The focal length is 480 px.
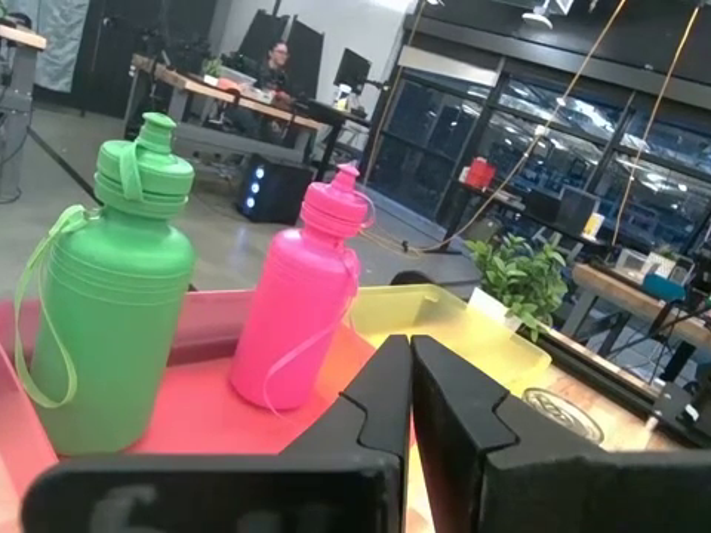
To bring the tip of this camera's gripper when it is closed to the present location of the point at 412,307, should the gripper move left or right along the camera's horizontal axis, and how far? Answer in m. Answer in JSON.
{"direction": "right", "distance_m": 0.063}

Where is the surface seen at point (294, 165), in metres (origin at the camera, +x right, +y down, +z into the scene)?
(-0.475, -0.788, 3.753)

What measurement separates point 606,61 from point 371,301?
15.571ft

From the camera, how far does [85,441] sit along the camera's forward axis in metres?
0.279

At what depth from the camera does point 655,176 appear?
13.329 feet

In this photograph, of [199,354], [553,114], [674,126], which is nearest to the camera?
[199,354]

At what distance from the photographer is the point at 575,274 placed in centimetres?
196.3

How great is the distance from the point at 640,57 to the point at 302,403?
490.7 centimetres

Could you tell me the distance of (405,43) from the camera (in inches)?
210.98

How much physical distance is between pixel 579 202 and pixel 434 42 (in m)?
2.582

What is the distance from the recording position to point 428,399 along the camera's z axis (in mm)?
83

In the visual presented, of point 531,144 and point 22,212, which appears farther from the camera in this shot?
point 531,144

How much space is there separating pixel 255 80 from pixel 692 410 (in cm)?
351.4

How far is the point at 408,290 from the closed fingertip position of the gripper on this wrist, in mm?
512

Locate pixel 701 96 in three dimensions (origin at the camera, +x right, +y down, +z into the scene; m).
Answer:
(2.838, -1.392, 3.816)

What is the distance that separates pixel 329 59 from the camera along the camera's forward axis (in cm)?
483.3

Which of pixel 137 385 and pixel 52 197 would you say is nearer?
pixel 137 385

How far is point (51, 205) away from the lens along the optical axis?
2.791 m

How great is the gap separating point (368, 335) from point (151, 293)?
1.160ft

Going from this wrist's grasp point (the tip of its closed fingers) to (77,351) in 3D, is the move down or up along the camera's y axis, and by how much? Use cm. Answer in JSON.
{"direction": "down", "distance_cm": 2.5}

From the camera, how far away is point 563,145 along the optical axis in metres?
4.508

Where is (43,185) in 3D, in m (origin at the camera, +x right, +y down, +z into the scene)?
(-1.944, -0.503, 3.031)

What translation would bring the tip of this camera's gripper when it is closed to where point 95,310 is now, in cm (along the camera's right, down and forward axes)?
(-14.6, 0.2, 13.7)

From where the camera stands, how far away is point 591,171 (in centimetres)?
436.3

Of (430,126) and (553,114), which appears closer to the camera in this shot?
(553,114)

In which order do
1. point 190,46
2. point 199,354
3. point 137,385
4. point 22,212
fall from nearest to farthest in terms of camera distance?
point 137,385
point 199,354
point 22,212
point 190,46

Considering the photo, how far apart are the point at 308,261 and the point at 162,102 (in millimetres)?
3693
